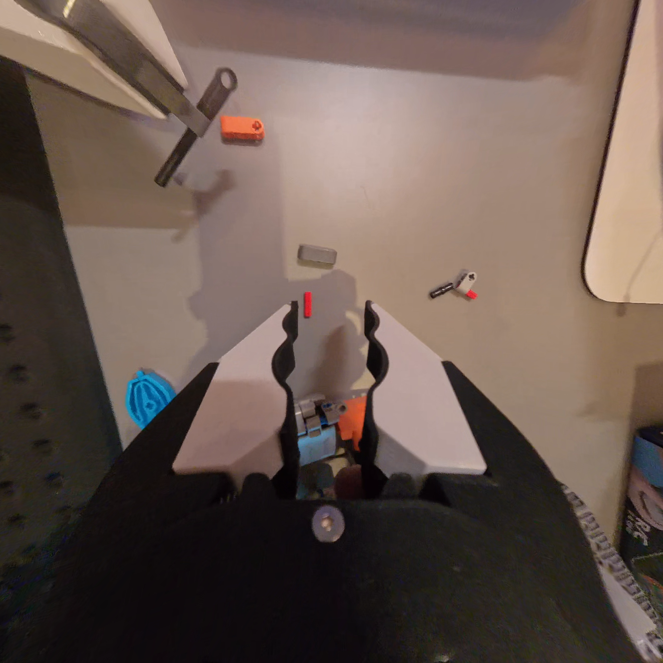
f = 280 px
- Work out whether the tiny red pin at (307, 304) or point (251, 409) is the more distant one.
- The tiny red pin at (307, 304).
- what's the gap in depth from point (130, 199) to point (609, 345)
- 0.068 meters.
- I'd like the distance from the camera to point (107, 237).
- 0.159 meters.
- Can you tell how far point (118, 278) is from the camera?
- 0.164 meters.
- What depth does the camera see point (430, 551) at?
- 0.046 meters.
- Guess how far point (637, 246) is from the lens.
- 0.208 meters.
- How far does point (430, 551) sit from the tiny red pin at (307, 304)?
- 0.147 meters.
